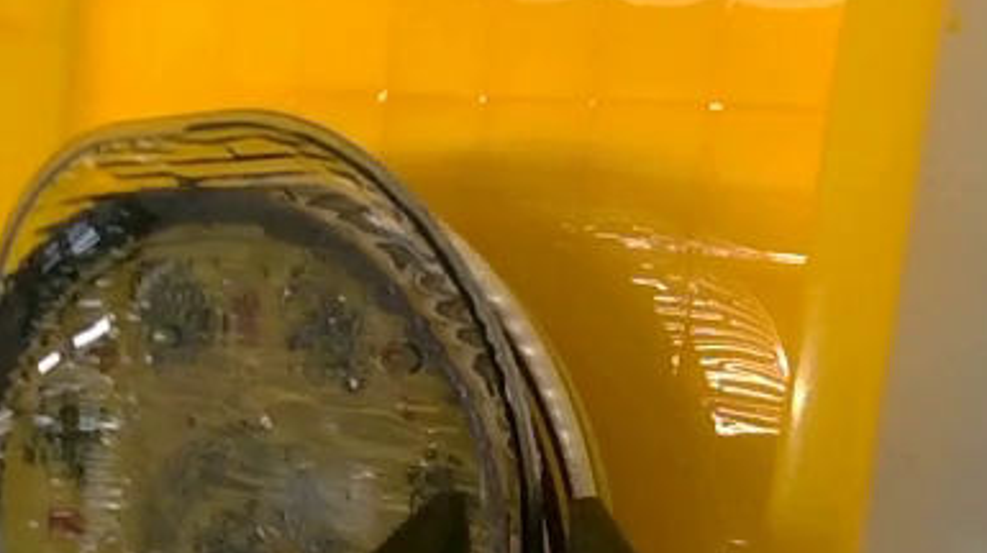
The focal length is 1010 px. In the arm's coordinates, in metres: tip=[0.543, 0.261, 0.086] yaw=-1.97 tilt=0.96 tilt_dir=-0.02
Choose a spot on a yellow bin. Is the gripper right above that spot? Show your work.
Yellow bin: pixel (629, 24)
Spot straight below the gripper: (542, 512)
Gap right in the image ≈ -0.005 m (measured in the arm's xy plane; from this camera angle, the point appears right of the landing spot)
Gap up in the image ≈ 0.091 m
Image right, in the arm's axes = (cos(yaw), sin(yaw)) = (cos(-1.97), sin(-1.97)) = (-0.389, -0.921)
Image up, in the arm's axes = (-sin(yaw), cos(yaw)) = (0.921, -0.389)
Move = gap right × image right + gap up × image up = -0.005 × (-0.389, -0.921) + 0.091 × (0.921, -0.389) = (0.086, -0.031) m
Goal = tip + move = (0.543, 0.261) + (0.086, -0.031) = (0.629, 0.230) m
Distance to move = √(0.086² + (-0.031)²) = 0.091 m
Lined up (within 0.02 m)? 0.091 ≥ 0.02, so no
